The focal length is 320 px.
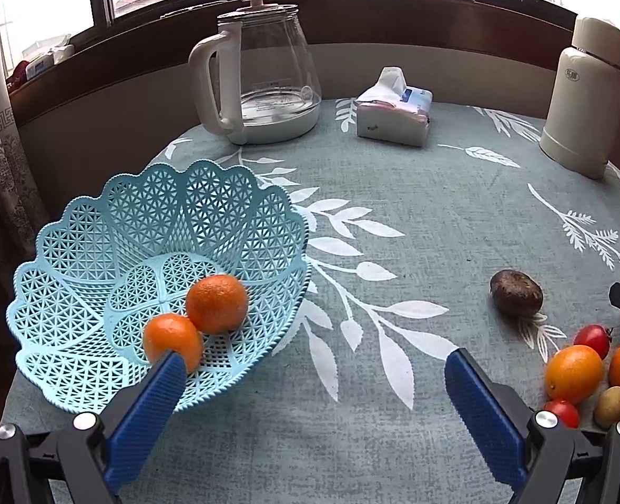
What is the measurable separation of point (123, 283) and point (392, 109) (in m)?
0.360

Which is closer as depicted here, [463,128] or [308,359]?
[308,359]

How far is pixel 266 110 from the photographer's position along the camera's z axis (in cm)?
41.6

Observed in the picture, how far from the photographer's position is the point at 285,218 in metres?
0.224

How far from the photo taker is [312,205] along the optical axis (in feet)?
0.990

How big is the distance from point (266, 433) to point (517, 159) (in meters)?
0.433

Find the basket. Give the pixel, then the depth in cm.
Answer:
[106, 254], 23.7 cm

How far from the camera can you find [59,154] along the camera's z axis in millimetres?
666

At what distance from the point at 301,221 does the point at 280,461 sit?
0.469 feet

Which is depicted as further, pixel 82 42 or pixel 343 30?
pixel 82 42

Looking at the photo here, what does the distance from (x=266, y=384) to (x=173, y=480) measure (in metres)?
0.080

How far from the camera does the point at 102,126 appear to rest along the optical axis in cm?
63.2

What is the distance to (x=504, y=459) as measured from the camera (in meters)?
0.060

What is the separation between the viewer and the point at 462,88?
564mm

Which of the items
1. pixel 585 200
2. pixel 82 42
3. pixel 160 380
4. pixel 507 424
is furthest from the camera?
pixel 82 42

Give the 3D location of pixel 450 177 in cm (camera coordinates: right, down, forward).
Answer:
(15.4, -8.2, 32.4)

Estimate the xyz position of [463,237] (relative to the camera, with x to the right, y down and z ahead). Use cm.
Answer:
(13.3, -1.3, 26.0)

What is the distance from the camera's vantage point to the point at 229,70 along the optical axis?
35.1 cm
